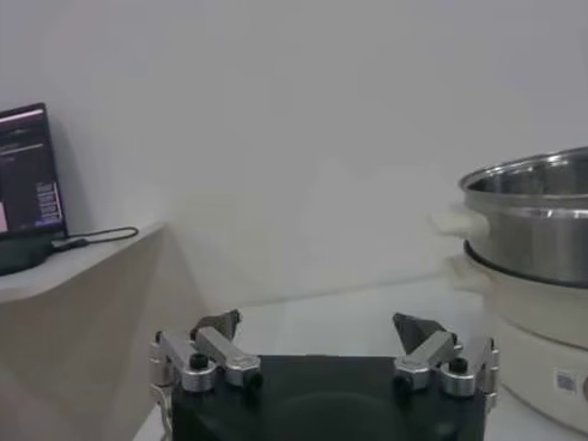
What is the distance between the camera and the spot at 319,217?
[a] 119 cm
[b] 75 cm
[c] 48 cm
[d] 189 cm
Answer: b
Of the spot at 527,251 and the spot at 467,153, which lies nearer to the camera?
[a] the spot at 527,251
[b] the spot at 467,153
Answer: a
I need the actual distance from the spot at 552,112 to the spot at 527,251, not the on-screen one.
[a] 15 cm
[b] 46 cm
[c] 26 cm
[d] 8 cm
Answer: b
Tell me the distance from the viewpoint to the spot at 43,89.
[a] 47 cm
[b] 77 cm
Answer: b
